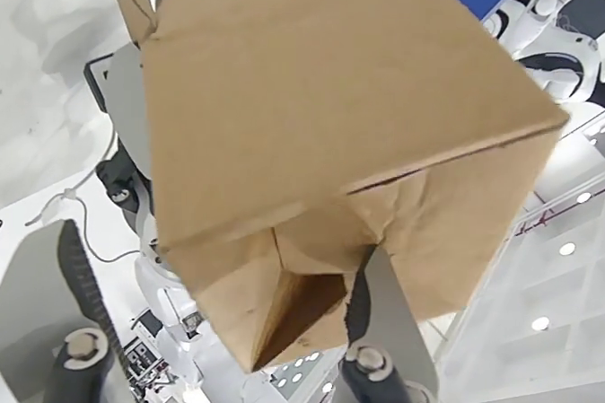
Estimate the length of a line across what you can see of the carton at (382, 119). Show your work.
Actual size ≈ 9.6 cm
Opposite edges: (152, 168), (538, 87)
Size in the image = √((538 − 152)² + (168 − 87)²) = 394 px
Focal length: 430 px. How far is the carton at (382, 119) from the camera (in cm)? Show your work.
Distance from the camera = focal length × actual size ÷ size in the image = 430 × 9.6 ÷ 394 = 10.5 cm
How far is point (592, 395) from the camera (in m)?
5.136
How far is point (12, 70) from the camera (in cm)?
25.9
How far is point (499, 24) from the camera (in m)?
1.944
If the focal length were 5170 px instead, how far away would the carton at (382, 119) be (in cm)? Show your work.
Distance from the camera = focal length × actual size ÷ size in the image = 5170 × 9.6 ÷ 394 = 126.0 cm
